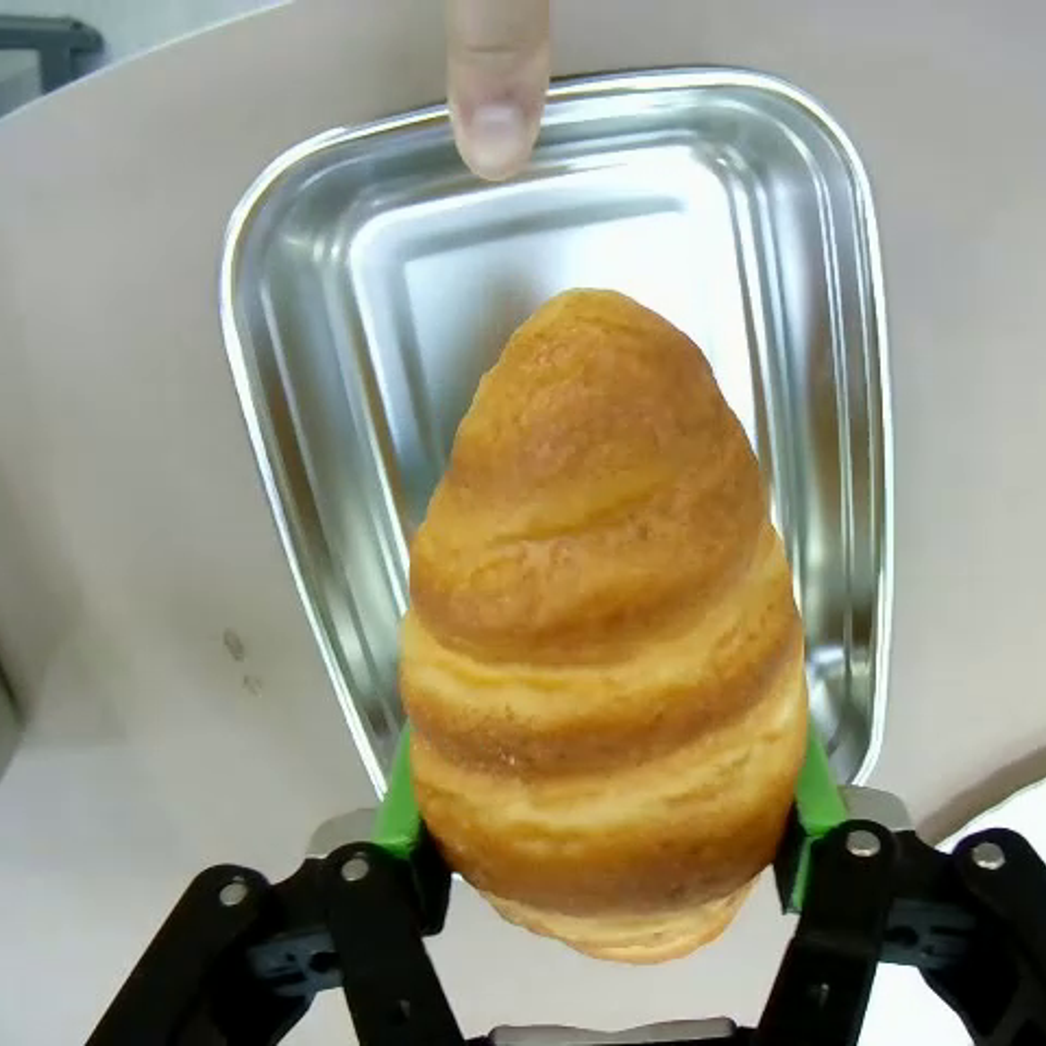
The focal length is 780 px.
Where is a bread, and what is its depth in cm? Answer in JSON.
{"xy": [604, 685], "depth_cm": 9.8}
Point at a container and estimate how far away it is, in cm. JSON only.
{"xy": [691, 190], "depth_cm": 17.2}
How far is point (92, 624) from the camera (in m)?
0.215
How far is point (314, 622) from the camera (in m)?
0.157
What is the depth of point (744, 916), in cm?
28.5
